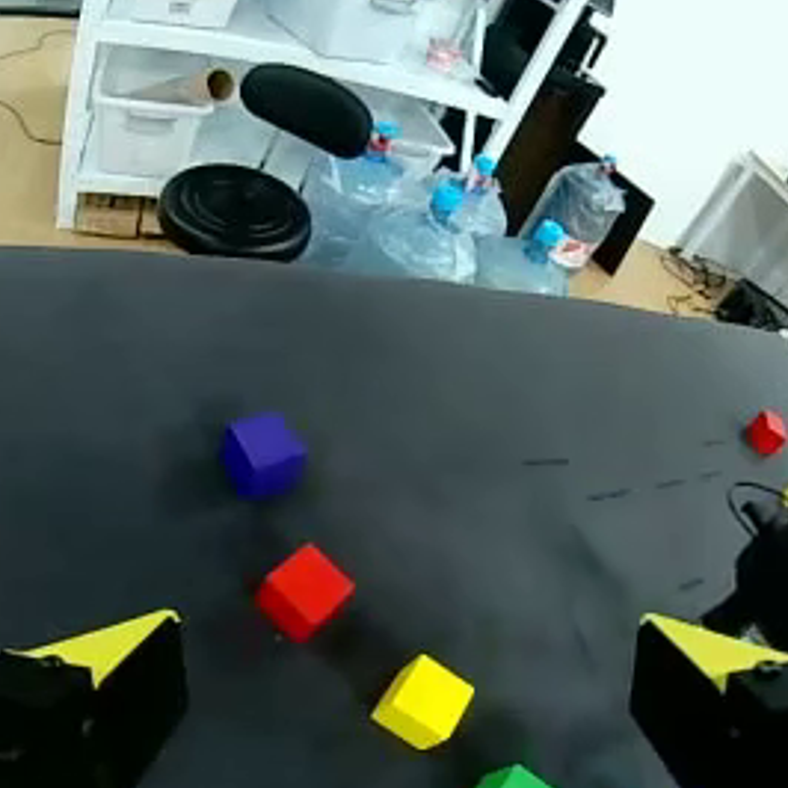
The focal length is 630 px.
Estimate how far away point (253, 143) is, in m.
1.547
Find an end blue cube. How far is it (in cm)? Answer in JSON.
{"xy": [265, 457], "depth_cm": 30.0}
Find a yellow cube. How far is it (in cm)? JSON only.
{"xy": [428, 694], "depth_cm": 25.0}
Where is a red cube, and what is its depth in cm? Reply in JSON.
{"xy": [303, 591], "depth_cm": 26.1}
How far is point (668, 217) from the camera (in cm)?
271.6
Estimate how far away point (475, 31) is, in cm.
173.3
